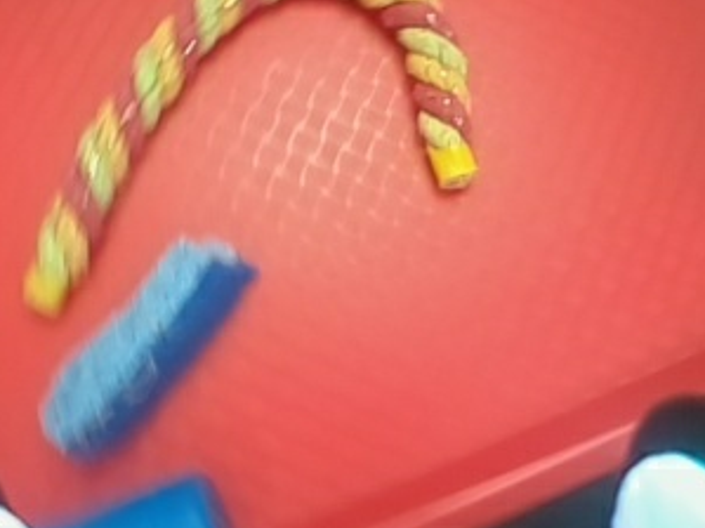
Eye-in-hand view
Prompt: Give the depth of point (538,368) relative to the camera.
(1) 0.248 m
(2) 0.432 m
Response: 1

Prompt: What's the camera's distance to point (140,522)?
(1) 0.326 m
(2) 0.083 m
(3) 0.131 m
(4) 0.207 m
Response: 4

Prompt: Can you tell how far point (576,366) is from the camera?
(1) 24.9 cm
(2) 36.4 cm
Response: 1

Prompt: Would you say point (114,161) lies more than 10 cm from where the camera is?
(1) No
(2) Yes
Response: 2

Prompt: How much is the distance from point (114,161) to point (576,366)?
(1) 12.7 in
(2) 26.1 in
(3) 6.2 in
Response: 3

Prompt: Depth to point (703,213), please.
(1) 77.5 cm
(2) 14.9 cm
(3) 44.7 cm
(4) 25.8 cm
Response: 4

